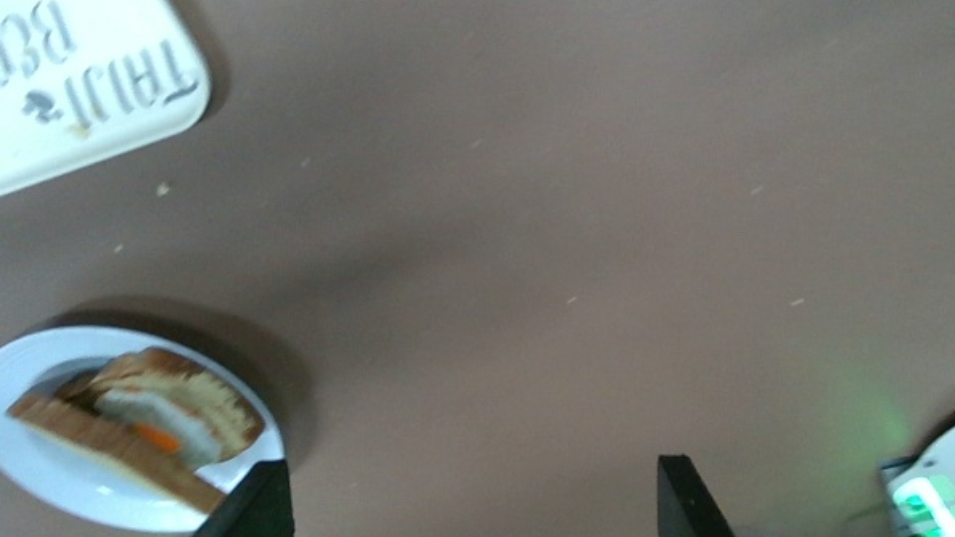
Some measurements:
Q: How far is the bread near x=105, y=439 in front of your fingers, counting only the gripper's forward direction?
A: Roughly 0.220 m.
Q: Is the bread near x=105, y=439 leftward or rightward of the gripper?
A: Left, judging by the image.
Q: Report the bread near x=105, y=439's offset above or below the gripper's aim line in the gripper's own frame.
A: Move 0.092 m down.
